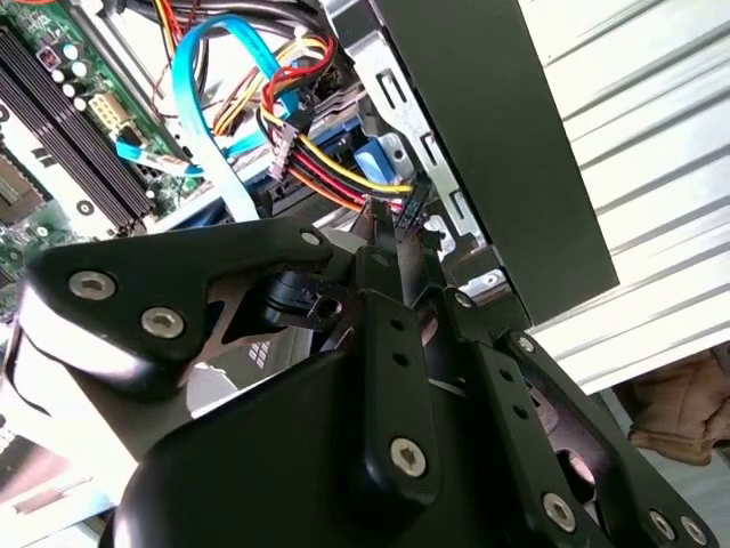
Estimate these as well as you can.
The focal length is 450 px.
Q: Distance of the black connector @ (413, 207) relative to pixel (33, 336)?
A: Roughly 0.120 metres in a straight line.
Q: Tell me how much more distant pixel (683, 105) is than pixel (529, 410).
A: I'd say 0.219 metres.
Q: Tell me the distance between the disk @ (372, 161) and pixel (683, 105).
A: Just about 0.273 metres.
